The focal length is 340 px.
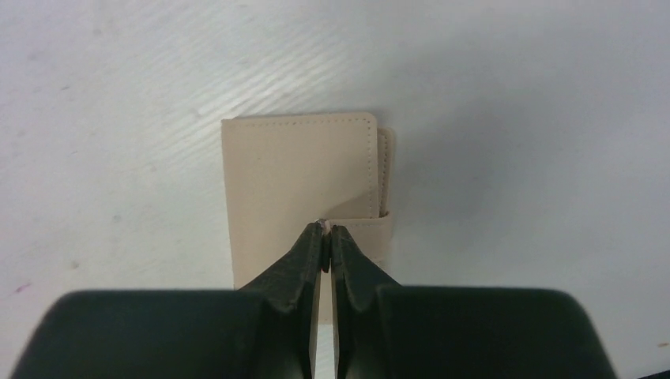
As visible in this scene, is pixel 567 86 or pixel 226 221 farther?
pixel 226 221

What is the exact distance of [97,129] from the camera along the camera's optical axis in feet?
0.577

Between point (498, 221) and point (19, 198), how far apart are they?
0.261 meters

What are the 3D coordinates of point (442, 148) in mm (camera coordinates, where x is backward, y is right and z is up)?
(-165, 53, 20)

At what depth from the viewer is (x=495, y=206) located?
6.72 inches

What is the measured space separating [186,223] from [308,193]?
0.074m

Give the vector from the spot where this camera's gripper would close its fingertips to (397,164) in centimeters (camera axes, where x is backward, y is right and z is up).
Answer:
(-2.0, 3.5, 3.0)

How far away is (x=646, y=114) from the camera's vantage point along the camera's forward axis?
0.153 metres

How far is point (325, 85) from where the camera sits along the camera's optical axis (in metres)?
0.161

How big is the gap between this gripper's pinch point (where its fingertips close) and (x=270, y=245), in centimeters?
4.1

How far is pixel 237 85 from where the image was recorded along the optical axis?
164mm

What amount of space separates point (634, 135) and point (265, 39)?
0.578ft

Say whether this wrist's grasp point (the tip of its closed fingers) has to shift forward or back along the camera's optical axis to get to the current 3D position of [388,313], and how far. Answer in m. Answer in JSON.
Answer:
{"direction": "back", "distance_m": 0.112}

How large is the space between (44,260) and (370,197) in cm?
19.6

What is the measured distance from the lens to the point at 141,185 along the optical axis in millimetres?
183

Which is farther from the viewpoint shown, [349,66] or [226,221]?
[226,221]

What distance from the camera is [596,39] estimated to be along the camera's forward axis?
0.147 meters

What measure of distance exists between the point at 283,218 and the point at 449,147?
0.088 meters

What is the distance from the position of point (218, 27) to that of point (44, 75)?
0.094 meters

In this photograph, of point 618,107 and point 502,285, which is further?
point 502,285

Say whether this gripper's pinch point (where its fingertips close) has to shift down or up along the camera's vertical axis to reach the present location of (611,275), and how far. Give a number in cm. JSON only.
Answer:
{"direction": "down", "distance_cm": 2.7}

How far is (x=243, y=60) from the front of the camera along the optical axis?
16.1 cm

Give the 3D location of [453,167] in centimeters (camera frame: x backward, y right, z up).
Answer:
(-16.7, 5.9, 1.0)

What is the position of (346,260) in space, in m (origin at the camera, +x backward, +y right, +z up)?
(-0.100, 0.004, -0.021)

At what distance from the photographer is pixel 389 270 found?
18.5 centimetres
